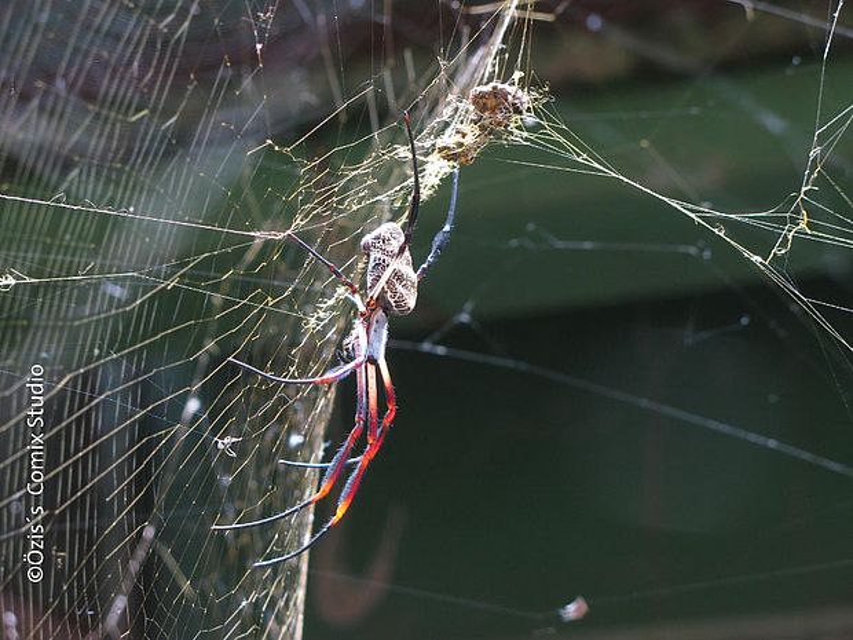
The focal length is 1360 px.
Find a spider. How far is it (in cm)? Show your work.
Location: (366, 348)
Edge pixels: (296, 555), (407, 113)
Apparent size = sqrt((407 - 296)^2 + (555 - 113)^2) = 456 px
Actual size ≈ 9.5 cm
Depth = focal length * actual size / apparent size = 1360 * 9.5 / 456 = 28.3 cm
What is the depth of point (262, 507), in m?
0.353
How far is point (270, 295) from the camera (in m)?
0.359
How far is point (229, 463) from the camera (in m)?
0.352
